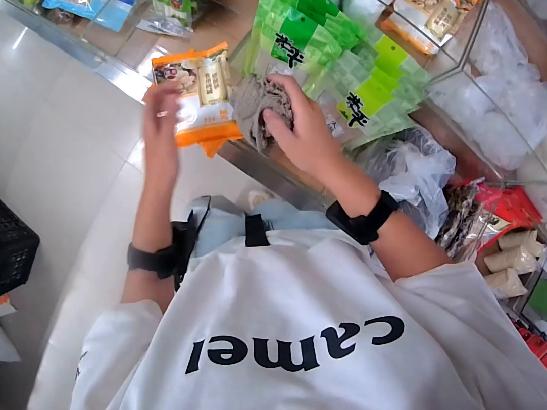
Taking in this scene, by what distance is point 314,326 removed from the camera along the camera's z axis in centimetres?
22.4

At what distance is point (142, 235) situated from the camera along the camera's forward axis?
33.2 centimetres

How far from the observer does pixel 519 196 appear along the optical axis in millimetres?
529

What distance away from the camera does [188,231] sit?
40.4 cm

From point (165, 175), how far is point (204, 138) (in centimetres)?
13.7

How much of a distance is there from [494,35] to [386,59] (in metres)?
0.296

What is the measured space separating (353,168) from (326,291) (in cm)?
14.4

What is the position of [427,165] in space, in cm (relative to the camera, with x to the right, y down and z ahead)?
(29.1, -7.0, 53.1)

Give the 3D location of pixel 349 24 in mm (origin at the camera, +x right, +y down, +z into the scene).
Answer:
(119, -269, 400)

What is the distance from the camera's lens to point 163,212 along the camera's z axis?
336 millimetres

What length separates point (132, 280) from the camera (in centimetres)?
33.0

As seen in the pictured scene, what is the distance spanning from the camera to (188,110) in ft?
1.427

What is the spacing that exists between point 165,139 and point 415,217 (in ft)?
1.568

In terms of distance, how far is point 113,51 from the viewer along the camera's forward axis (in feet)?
1.941

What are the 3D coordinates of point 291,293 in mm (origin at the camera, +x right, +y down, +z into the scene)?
(16, 78, 265)

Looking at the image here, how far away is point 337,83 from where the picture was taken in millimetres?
473

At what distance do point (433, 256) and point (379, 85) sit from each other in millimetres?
264

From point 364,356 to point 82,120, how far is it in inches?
50.43
